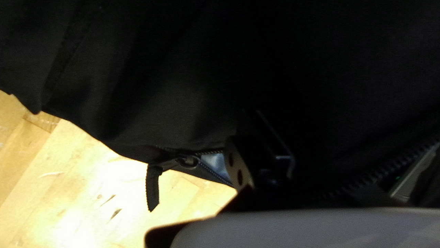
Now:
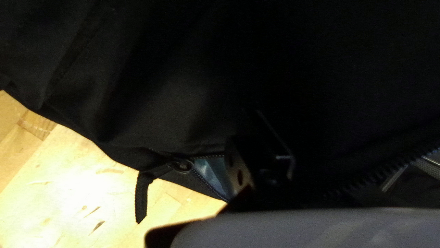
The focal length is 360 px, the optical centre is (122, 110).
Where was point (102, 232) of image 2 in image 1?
[120, 220]
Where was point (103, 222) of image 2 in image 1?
[120, 209]
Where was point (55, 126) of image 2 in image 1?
[61, 119]
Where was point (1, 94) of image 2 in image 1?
[2, 92]
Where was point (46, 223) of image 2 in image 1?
[62, 214]
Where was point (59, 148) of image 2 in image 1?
[68, 139]
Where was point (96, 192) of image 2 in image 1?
[110, 181]
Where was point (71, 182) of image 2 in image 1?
[84, 172]
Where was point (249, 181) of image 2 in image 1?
on the gripper
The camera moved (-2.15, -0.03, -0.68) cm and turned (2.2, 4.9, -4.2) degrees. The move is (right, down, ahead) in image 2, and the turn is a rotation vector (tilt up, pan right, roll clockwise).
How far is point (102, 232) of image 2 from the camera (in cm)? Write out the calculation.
Match in image 1: (120, 220)
Lens distortion: small
Corrected for the turn = (120, 220) rotated by (-2.2, -4.9, 4.2) degrees = (80, 234)
Parallax in x = 80 − 102 = -22 px
Pixels from centre = 80 − 122 = -42 px
Depth = (focal length × move right − pixels from centre × move ahead) / parallax = (360 × (-2.15) − (-42) × (-0.68)) / (-22) = (-774 − 28.56) / (-22) = -802.56 / (-22) = 36.5 cm
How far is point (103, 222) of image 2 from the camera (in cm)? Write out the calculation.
Match in image 1: (120, 209)
Lens distortion: small
Corrected for the turn = (120, 209) rotated by (-2.2, -4.9, 4.2) degrees = (81, 223)
Parallax in x = 81 − 103 = -22 px
Pixels from centre = 81 − 122 = -41 px
Depth = (focal length × move right − pixels from centre × move ahead) / parallax = (360 × (-2.15) − (-41) × (-0.68)) / (-22) = (-774 − 27.88) / (-22) = -801.88 / (-22) = 36.4 cm
